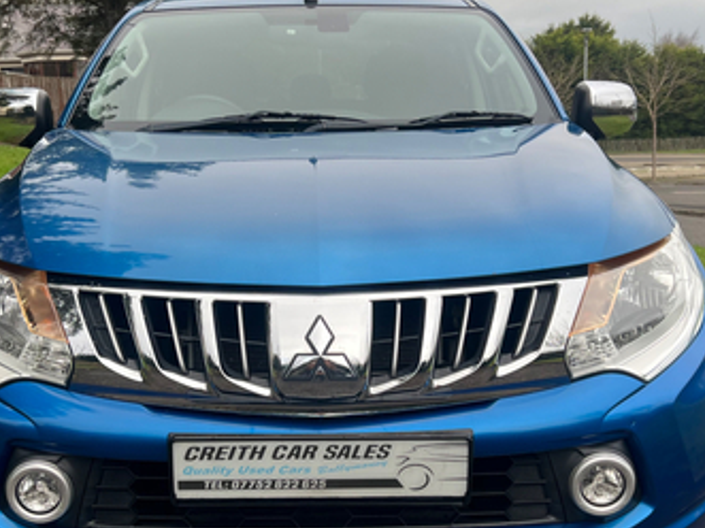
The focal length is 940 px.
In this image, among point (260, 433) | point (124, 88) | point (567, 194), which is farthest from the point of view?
point (124, 88)

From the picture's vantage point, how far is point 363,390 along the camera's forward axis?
5.99ft

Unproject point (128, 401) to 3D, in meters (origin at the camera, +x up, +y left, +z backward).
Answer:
(-0.27, 0.44, -1.81)

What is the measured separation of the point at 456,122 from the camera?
2955 millimetres

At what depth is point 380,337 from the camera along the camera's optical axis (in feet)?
6.07

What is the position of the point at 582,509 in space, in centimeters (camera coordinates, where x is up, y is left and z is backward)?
(-48, -45, -184)

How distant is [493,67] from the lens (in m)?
3.36

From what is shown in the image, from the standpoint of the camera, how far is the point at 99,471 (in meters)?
1.81

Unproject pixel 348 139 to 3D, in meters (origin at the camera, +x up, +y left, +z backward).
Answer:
(0.35, 0.01, -2.69)

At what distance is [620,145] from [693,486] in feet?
258

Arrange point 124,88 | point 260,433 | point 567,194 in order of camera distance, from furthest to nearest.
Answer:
point 124,88 > point 567,194 > point 260,433

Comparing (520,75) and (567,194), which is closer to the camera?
(567,194)

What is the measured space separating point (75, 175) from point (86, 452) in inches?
33.9

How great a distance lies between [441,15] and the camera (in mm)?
3591

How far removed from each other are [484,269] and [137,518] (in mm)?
850

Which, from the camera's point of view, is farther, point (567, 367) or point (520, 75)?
point (520, 75)

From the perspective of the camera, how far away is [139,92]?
3.18 meters

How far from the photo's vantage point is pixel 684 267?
222 centimetres

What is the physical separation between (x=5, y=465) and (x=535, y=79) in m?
2.21

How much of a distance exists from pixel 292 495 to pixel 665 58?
7017 cm

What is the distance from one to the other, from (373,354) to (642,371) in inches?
21.7

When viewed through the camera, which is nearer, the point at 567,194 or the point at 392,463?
the point at 392,463

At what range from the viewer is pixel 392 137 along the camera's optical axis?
272 cm
